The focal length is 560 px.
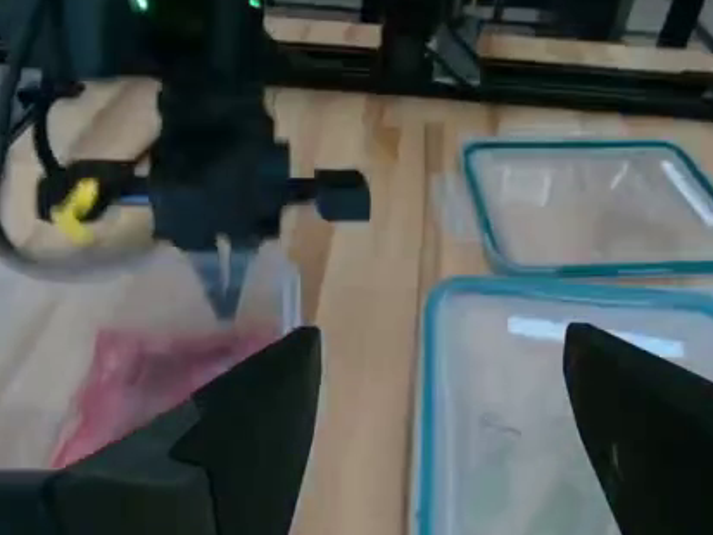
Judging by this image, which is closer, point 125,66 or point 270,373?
point 270,373

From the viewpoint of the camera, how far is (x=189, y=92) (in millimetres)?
288

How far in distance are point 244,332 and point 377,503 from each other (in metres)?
0.145

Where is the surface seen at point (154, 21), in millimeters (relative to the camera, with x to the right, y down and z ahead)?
(-85, -104, 237)

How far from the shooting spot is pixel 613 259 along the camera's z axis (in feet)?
1.412

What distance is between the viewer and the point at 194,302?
1.318ft

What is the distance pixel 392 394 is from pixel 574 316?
0.119 meters

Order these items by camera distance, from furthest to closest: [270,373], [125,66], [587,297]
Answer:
[587,297] → [125,66] → [270,373]

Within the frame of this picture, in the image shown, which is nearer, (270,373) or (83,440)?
(270,373)

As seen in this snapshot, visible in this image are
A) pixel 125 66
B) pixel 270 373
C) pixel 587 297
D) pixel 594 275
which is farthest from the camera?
pixel 594 275

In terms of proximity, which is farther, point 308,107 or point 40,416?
point 308,107

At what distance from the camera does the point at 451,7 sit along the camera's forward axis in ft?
1.885

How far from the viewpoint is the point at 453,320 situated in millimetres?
300

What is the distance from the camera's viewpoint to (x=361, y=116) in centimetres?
58.0

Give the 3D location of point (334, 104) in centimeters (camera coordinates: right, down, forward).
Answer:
(-2.3, -17.5, 59.6)

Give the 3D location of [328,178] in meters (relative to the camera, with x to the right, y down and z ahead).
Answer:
(-0.016, -0.054, 0.337)

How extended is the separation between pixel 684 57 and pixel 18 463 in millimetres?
791

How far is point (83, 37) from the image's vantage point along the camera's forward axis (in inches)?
8.92

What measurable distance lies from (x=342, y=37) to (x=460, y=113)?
0.649 ft

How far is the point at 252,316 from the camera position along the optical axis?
392 mm

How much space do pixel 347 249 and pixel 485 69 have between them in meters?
0.320

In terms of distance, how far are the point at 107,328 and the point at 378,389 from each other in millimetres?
187

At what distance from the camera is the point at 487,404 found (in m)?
0.341
